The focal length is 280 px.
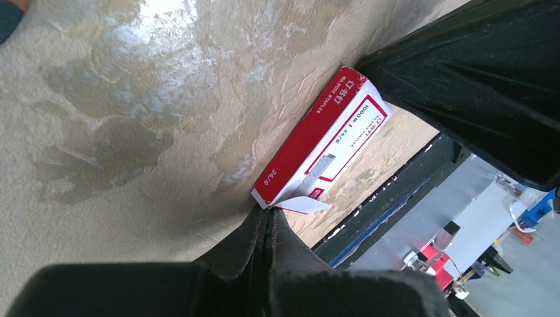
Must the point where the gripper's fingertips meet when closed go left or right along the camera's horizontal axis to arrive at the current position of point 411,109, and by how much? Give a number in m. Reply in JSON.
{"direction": "right", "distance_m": 0.061}

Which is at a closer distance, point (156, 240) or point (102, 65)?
point (102, 65)

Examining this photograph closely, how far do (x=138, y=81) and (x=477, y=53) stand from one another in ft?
0.340

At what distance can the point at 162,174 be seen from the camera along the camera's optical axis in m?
0.098

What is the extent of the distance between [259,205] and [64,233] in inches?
2.88

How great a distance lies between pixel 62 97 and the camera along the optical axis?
0.067 m

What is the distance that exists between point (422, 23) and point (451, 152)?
21.1 cm

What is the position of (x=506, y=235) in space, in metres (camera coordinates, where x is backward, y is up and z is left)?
(-2.290, -0.607, -1.817)

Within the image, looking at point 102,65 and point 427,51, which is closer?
point 102,65

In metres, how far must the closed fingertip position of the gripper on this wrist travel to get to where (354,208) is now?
0.119

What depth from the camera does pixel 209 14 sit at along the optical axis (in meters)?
0.076

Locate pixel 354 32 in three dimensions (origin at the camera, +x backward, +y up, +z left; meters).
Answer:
(-0.114, 0.052, -0.028)

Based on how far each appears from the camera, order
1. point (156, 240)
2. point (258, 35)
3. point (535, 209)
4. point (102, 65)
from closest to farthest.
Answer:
point (102, 65) < point (258, 35) < point (156, 240) < point (535, 209)

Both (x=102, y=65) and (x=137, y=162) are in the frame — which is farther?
(x=137, y=162)

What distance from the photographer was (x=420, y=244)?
2.046 ft

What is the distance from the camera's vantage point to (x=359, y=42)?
119mm

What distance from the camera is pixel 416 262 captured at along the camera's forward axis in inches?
23.95

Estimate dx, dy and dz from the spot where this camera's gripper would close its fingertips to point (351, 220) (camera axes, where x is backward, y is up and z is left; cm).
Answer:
(-10.0, -2.8, -6.7)

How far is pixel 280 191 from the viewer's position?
0.128 meters

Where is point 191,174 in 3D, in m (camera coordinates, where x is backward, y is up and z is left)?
(-0.107, -0.005, 0.035)

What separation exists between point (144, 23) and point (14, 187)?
54 millimetres

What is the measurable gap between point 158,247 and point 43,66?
8.2 centimetres

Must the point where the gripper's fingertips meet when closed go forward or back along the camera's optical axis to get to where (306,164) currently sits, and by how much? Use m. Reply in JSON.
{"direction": "back", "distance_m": 0.023}

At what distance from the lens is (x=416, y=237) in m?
0.515

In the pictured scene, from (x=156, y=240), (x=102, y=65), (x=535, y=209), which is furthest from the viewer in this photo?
(x=535, y=209)

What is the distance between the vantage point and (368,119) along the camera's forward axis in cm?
13.0

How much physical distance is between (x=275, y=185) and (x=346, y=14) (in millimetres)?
75
